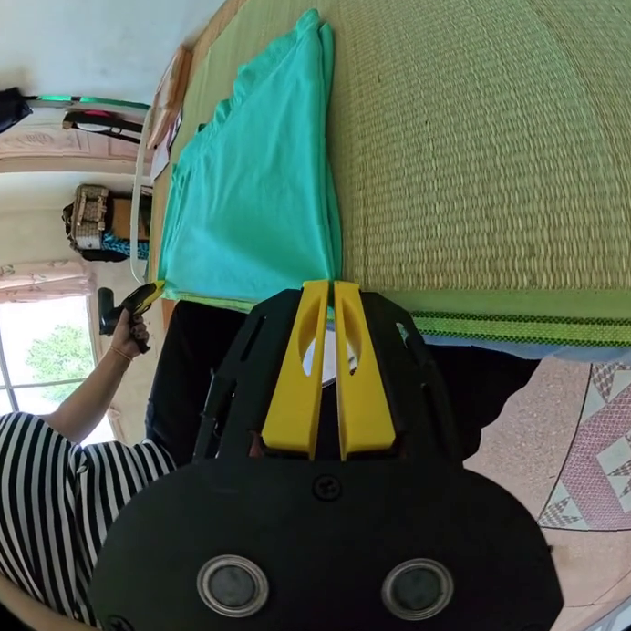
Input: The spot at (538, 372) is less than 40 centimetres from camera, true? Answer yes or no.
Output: no
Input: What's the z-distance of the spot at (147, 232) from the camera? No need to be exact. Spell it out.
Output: two hundred fifty-one centimetres
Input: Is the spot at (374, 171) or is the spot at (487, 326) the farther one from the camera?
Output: the spot at (374, 171)
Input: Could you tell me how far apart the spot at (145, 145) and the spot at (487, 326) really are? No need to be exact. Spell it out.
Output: one hundred sixty-seven centimetres
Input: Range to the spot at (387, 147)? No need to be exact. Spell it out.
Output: twenty centimetres
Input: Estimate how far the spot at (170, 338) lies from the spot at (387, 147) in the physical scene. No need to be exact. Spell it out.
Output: seventy-two centimetres
